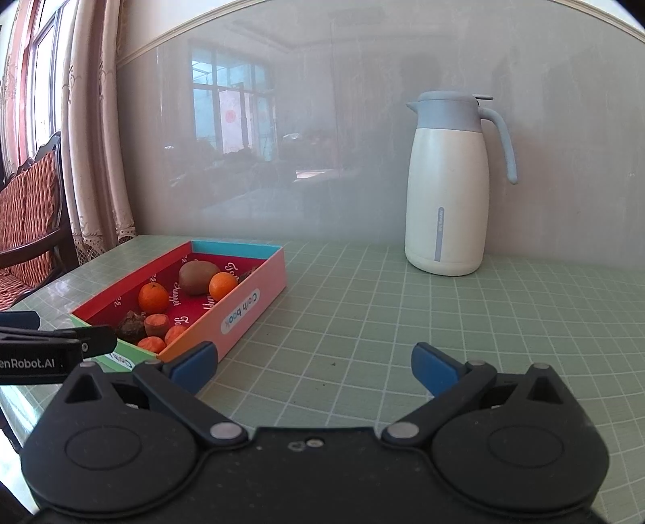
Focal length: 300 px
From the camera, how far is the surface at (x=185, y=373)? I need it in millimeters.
95 mm
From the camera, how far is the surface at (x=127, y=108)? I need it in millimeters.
625 mm
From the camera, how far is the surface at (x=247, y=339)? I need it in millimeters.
306 mm
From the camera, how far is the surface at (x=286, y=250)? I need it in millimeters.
533 mm
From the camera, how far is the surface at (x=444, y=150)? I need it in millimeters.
346 mm
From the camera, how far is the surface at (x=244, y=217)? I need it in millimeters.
632 mm
